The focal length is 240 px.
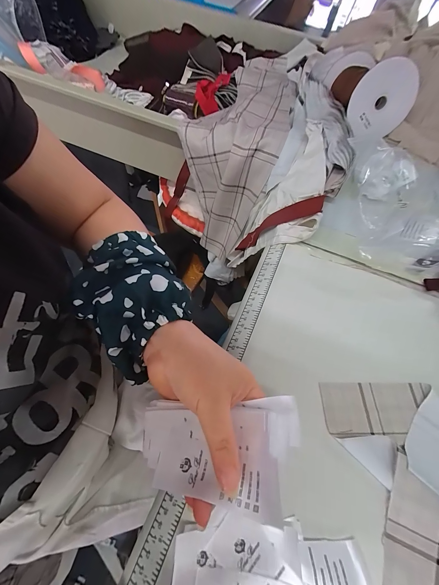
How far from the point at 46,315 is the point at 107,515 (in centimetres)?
30.3

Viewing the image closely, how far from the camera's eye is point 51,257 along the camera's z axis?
21.0cm

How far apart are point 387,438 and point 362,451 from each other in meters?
0.032

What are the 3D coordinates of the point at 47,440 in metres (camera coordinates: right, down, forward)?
(-0.145, 0.125, 0.204)

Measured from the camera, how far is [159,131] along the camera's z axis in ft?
1.574

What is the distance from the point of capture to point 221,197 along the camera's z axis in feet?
1.580

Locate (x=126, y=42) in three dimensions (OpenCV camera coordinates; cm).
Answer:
(-29.5, -79.2, 77.2)

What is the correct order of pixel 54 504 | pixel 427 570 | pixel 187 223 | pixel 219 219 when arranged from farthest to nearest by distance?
pixel 187 223 → pixel 219 219 → pixel 54 504 → pixel 427 570

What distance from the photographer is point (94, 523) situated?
31.5cm

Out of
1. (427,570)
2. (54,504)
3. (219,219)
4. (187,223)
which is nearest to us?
(427,570)

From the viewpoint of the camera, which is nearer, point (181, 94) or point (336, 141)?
point (336, 141)

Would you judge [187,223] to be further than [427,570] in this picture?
Yes

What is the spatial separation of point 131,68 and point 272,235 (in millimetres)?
791

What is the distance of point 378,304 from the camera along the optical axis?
0.325 m

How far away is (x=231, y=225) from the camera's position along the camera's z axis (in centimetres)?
52.3

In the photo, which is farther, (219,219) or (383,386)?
(219,219)

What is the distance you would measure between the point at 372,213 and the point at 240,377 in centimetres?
34.0

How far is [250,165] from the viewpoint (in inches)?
17.01

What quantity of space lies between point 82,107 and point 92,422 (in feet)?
1.981

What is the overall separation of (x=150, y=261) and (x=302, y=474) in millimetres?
249

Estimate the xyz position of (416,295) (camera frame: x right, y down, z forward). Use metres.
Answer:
(0.265, 0.004, 0.327)

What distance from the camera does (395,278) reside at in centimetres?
33.3

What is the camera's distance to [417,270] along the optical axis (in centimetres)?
32.8
